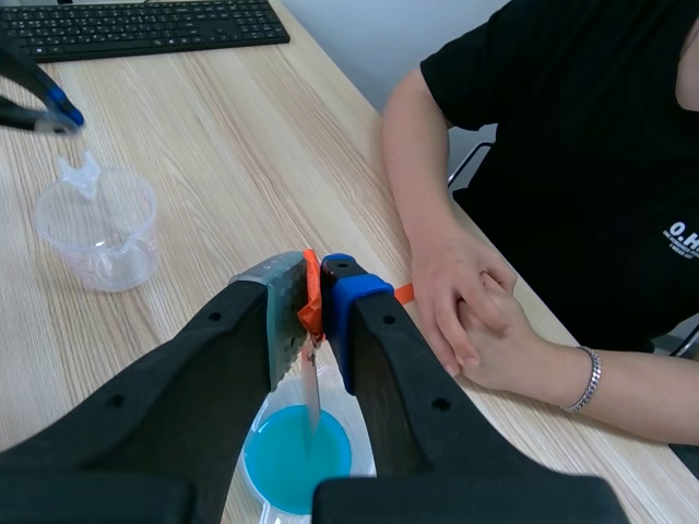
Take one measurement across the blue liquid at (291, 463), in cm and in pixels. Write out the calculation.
True span ≈ 7.7 cm
Endpoints: (261, 494), (334, 419)
Span in the image = √((334 − 261)² + (494 − 419)²) = 105 px
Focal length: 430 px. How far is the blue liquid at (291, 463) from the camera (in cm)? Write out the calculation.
Distance from the camera = focal length × true span / span in the image = 430 × 7.7 / 105 = 31.5 cm
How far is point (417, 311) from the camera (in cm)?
46.4
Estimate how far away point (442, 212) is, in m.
0.482
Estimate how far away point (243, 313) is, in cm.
9.0
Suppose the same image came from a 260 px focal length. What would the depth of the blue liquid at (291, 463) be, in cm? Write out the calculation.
Distance from the camera = focal length × true span / span in the image = 260 × 7.7 / 105 = 19.1 cm
